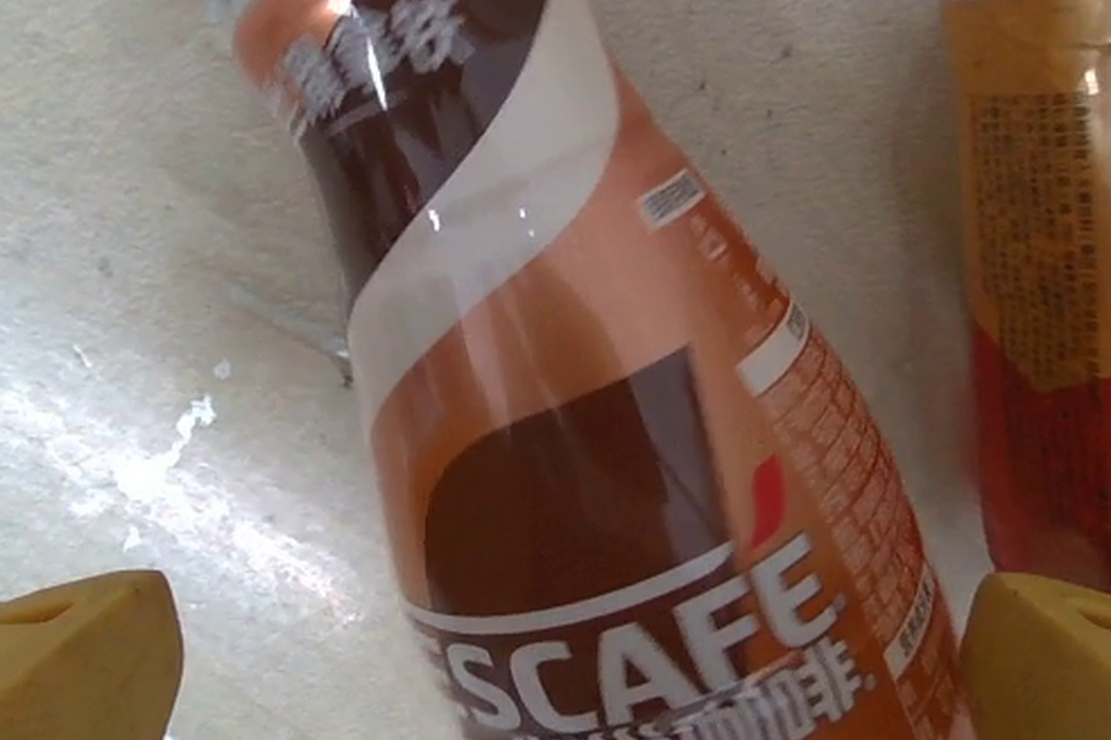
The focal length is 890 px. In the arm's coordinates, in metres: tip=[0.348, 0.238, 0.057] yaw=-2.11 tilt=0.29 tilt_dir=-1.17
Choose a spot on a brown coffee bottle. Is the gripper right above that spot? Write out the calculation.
Brown coffee bottle: at (593, 437)
Spot straight below the gripper: (571, 614)
Gap right in the image ≈ 0.001 m
Gap up in the image ≈ 0.024 m
Image right, in the arm's axes = (cos(yaw), sin(yaw)) = (cos(-2.11), sin(-2.11)) = (-0.513, -0.858)
Image up, in the arm's axes = (-sin(yaw), cos(yaw)) = (0.858, -0.513)
Move = gap right × image right + gap up × image up = 0.001 × (-0.513, -0.858) + 0.024 × (0.858, -0.513) = (0.020, -0.013) m
Target = tip + move = (0.348, 0.238) + (0.020, -0.013) = (0.368, 0.225) m
Distance to move = √(0.020² + (-0.013)²) = 0.024 m
Lined up (within 0.02 m)? 0.024 ≥ 0.02, so no
